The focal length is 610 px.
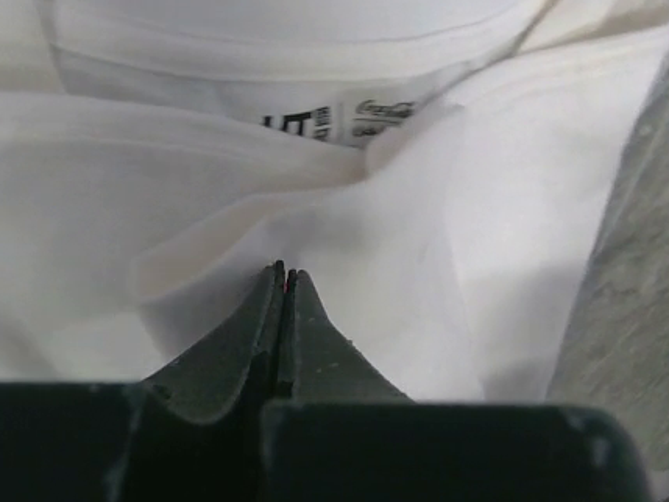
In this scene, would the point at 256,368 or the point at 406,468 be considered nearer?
the point at 406,468

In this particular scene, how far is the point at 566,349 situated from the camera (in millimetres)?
315

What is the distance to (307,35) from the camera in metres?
0.14

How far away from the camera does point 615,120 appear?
210mm

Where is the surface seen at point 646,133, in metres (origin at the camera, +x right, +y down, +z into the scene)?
(0.133, -0.050, 0.261)

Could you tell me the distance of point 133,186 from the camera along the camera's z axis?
13.3cm

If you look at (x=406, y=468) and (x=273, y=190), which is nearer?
(x=406, y=468)

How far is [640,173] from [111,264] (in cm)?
23.4

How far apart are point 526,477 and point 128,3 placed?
11.7 centimetres

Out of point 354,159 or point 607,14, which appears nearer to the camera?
point 354,159

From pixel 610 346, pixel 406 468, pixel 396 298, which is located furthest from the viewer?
pixel 610 346

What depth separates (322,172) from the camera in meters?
0.16

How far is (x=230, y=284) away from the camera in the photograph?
0.15 meters

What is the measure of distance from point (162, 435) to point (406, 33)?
0.456 feet

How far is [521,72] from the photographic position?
0.18m

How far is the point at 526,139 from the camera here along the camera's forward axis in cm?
20.0

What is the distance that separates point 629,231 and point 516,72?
145 mm

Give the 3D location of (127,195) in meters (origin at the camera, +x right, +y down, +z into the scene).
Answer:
(-0.046, -0.012, 0.134)

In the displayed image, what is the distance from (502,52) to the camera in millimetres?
182

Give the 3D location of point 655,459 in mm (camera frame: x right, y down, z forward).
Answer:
(252, 163, 497)

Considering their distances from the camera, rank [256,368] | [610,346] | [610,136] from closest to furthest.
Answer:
1. [256,368]
2. [610,136]
3. [610,346]

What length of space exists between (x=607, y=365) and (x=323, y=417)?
35.9cm

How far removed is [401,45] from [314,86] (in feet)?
0.09
